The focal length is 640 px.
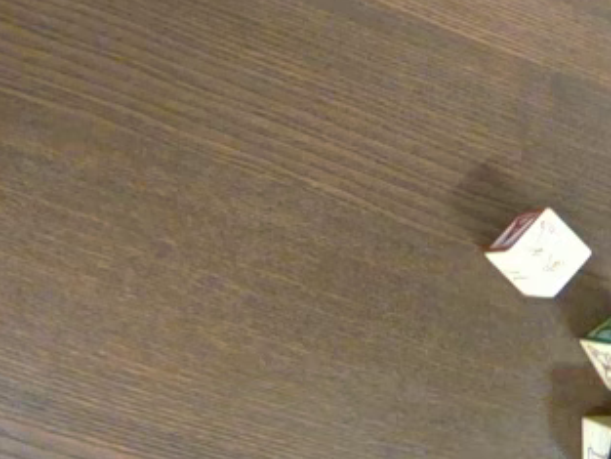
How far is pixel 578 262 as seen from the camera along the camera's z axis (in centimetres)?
29.5

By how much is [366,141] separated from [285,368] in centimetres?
11.9

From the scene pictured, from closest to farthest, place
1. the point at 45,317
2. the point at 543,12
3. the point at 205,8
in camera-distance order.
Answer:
1. the point at 45,317
2. the point at 205,8
3. the point at 543,12

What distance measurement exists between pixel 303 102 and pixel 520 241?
0.124m

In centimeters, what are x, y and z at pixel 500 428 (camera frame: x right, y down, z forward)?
(9.7, 9.9, 31.7)

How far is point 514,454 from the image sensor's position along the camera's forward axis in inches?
12.45

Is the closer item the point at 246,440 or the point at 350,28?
the point at 246,440

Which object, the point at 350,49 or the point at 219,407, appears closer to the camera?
the point at 219,407

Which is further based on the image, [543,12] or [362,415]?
[543,12]

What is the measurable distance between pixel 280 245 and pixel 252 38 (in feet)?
0.344

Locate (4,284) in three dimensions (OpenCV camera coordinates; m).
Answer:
(-0.140, 0.025, 0.294)

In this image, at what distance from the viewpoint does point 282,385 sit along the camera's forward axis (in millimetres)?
305

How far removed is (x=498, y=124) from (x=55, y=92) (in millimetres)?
223

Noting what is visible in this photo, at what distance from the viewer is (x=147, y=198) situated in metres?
0.305

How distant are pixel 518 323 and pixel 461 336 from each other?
3.1 centimetres

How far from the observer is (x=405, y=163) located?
0.321 m

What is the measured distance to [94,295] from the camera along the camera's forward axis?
29.8 cm

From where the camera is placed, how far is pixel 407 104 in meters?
0.324

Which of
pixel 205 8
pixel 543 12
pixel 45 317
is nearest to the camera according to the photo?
pixel 45 317

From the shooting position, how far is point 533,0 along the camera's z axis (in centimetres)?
33.7

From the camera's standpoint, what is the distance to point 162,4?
0.313 meters

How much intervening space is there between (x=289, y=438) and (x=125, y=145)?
16.1 centimetres

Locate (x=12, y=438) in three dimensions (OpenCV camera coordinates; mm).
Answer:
(-134, 95, 289)
